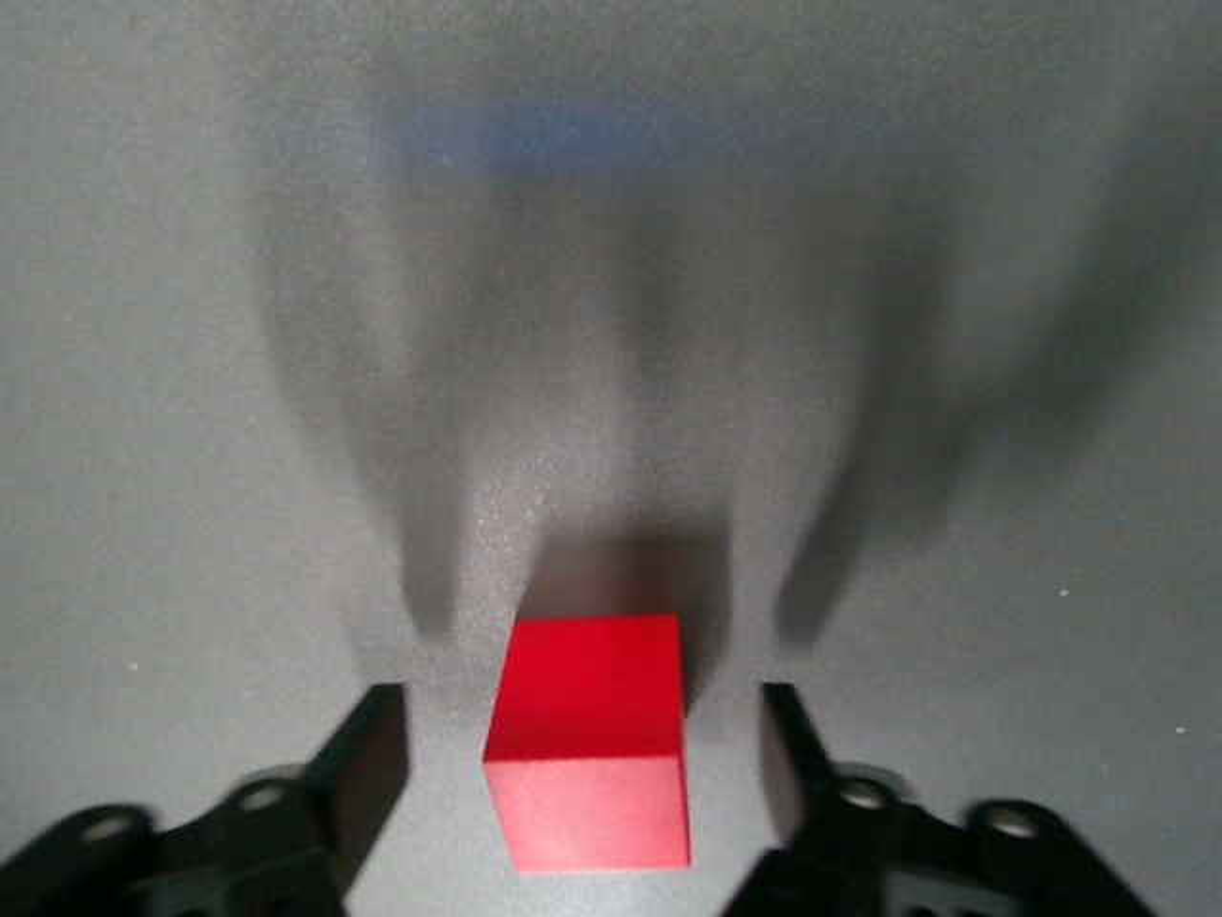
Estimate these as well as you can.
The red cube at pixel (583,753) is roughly 34 millimeters across.
